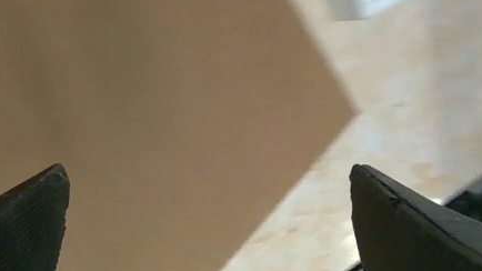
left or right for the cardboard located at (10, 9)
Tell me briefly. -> Horizontally, the cardboard located at (10, 9) is offset from the gripper to the left.
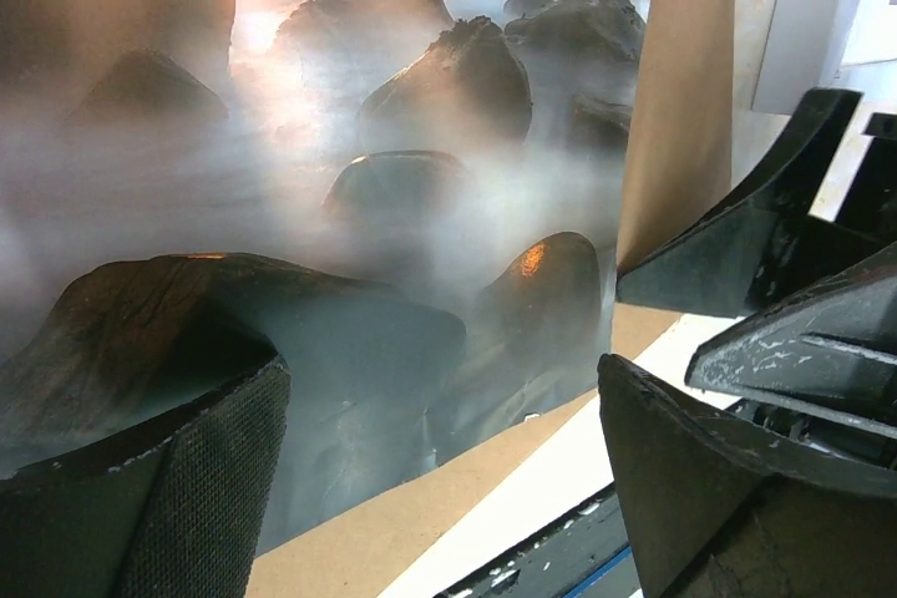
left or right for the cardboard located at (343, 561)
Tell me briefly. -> Horizontally, the cardboard located at (343, 561) is offset from the gripper to the left.
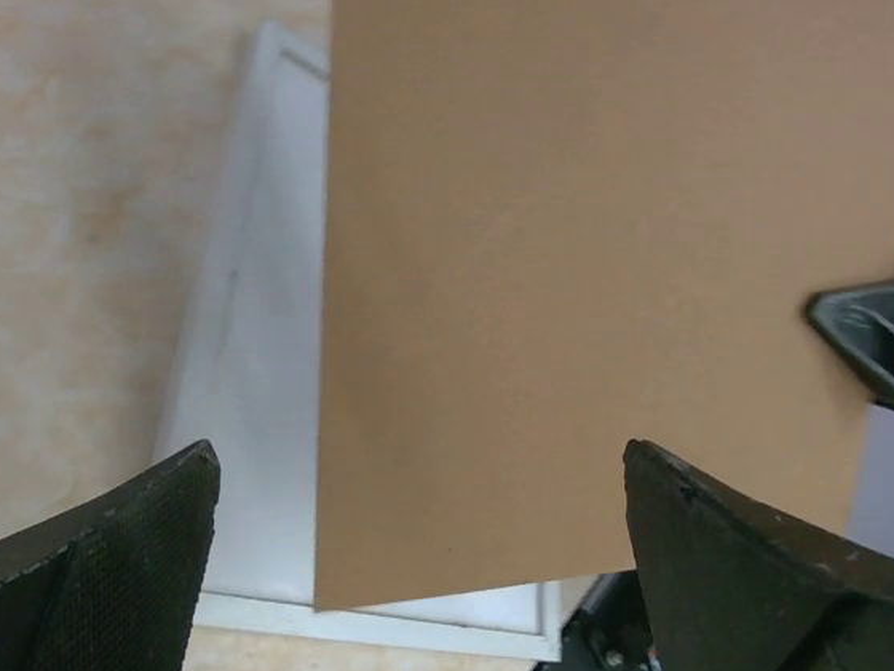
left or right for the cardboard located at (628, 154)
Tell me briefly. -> Horizontally, the cardboard located at (628, 154) is offset from the gripper to the right.
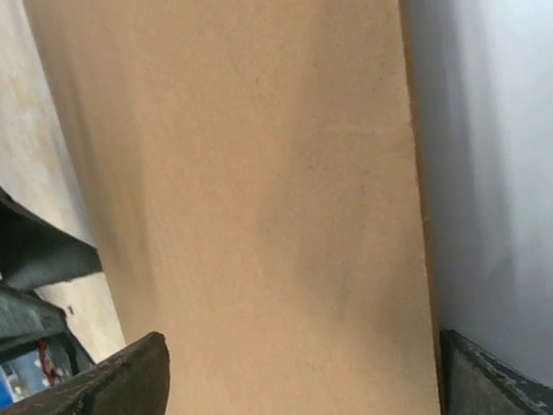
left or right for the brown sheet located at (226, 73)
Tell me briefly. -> Horizontally, the brown sheet located at (226, 73) is offset from the gripper to the left.
